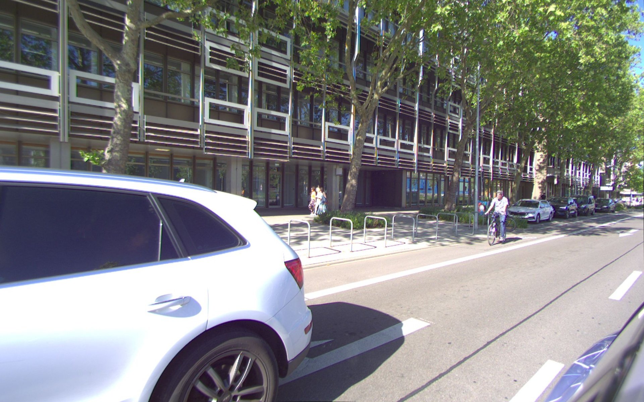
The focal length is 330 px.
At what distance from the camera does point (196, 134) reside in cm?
1598

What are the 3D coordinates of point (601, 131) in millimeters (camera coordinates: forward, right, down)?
(24185, 20629, -4589)

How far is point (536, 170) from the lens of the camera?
46.0 m

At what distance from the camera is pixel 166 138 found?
49.7 ft

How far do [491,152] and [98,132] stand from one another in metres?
38.8

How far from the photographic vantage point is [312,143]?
20.8m

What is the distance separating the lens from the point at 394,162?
86.2ft

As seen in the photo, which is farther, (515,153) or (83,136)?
(515,153)

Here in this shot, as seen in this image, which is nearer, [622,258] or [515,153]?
[622,258]

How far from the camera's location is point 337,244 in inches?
393

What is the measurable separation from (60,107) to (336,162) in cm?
1518

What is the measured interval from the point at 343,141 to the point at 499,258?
14.1 m

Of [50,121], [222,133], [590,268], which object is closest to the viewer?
[590,268]

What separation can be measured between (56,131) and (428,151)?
2431 cm

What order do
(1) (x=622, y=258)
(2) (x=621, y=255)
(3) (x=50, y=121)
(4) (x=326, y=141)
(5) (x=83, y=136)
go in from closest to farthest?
(1) (x=622, y=258)
(2) (x=621, y=255)
(3) (x=50, y=121)
(5) (x=83, y=136)
(4) (x=326, y=141)

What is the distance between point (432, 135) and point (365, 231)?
718 inches

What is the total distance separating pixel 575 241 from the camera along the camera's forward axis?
1163cm

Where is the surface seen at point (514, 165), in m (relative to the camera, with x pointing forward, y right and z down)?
(40.50, 23.96, -3.66)

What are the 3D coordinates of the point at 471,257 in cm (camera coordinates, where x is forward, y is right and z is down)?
(839, 388, 146)

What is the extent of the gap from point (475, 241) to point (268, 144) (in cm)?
1092

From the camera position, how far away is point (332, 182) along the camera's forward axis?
2265 centimetres

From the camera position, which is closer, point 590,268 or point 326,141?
point 590,268

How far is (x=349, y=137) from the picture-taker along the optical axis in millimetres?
21466
